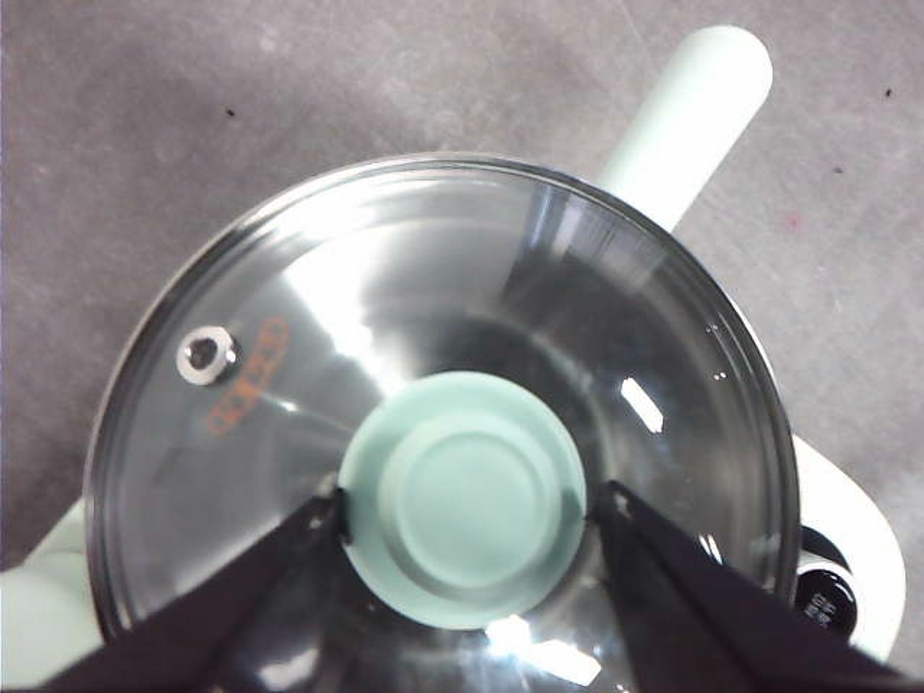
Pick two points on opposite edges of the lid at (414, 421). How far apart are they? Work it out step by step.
Real span ≈ 15.7 cm
Endpoints: (99, 417), (785, 426)
Apparent span = √((785 − 99)² + (426 − 417)²) = 686 px
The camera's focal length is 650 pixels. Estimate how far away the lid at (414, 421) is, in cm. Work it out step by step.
Distance = focal length × real span ÷ apparent span = 650 × 15.7 ÷ 686 = 14.9 cm
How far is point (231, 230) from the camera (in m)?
0.15
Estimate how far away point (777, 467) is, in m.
0.16
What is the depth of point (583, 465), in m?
0.15
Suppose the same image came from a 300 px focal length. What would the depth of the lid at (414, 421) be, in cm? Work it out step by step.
Distance = focal length × real span ÷ apparent span = 300 × 15.7 ÷ 686 = 6.9 cm
